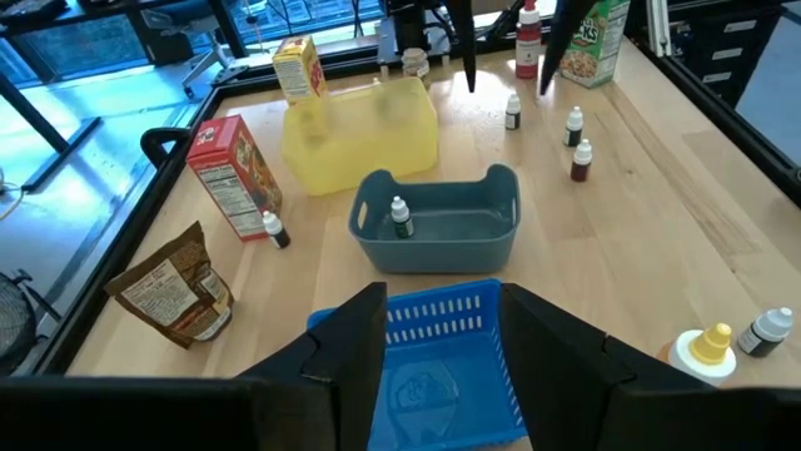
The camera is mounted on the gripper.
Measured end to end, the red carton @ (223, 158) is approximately 0.138 m.
